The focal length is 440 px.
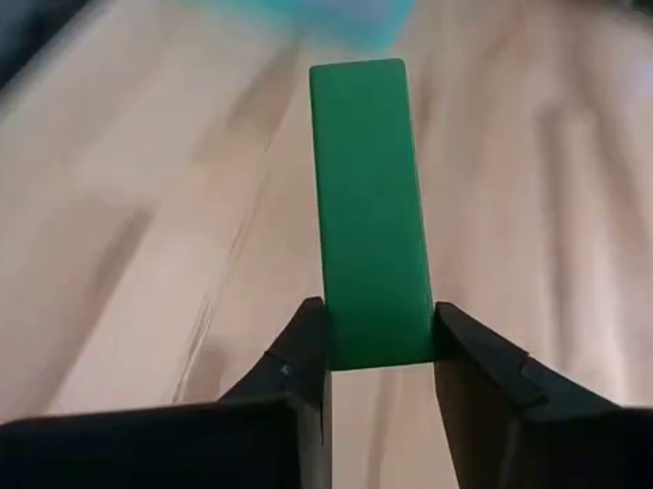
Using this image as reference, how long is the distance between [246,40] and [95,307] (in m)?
0.192

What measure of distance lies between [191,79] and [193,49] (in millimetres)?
26

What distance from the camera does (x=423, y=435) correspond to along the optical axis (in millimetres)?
191

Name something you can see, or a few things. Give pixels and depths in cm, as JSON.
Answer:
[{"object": "green block", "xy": [376, 345], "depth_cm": 9.3}]

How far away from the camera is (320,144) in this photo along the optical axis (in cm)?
10.4

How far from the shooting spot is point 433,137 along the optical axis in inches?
11.15

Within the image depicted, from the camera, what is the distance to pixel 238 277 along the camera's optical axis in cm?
20.9

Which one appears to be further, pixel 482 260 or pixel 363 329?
pixel 482 260

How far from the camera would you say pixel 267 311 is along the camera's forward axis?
20.4cm

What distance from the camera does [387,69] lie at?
0.109 m

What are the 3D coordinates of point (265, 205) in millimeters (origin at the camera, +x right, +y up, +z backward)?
(-30, 20, -231)

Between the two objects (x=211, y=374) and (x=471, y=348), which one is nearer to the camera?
(x=471, y=348)

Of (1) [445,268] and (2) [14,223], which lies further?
(1) [445,268]

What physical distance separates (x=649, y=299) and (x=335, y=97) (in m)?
0.259

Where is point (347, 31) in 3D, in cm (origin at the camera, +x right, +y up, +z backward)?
(1.6, 15.0, -31.1)

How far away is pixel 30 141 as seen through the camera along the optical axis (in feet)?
0.721

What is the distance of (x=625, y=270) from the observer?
265 millimetres

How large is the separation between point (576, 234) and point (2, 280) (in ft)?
0.994
